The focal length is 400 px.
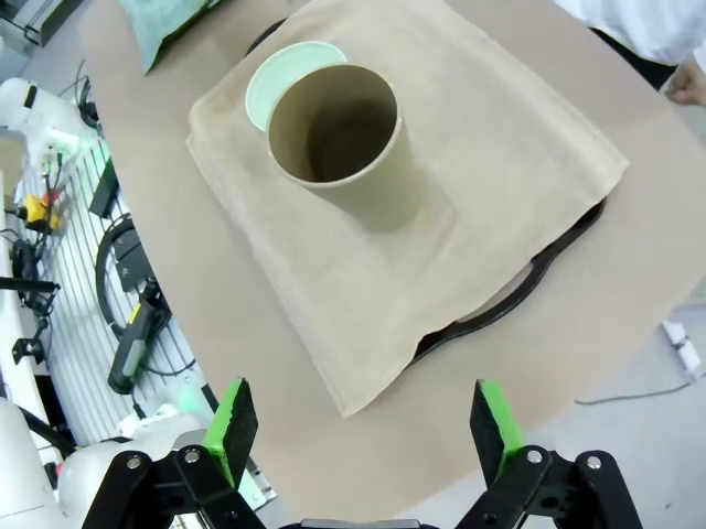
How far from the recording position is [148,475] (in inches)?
3.24

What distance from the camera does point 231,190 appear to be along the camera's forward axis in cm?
42.5

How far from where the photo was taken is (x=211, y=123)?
444mm

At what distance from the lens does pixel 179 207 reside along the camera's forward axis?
457 mm

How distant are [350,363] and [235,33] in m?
0.471

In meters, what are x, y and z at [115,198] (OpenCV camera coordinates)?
(-0.492, -0.152, 0.699)

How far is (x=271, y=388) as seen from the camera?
0.392 m

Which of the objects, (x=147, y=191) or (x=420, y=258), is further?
(x=147, y=191)

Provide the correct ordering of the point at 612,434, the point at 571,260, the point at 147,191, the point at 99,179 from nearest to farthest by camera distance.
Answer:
the point at 571,260
the point at 147,191
the point at 99,179
the point at 612,434

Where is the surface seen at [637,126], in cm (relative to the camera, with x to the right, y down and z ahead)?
(28.7, -15.2, 32.0)

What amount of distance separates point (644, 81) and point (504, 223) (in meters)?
0.247

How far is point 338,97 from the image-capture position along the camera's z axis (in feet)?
0.840

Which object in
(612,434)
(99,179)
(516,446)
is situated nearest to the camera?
(516,446)

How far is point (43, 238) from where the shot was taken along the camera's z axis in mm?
719

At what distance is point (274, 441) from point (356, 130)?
0.311 m

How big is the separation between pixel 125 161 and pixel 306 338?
0.388m

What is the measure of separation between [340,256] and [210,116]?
251 millimetres

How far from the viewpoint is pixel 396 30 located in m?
0.403

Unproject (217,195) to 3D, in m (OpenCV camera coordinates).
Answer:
(-0.162, -0.091, 0.439)

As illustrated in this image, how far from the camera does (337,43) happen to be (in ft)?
1.378

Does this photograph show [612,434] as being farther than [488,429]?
Yes

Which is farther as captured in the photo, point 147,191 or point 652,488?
point 652,488

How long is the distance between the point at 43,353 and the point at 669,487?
1.617 meters
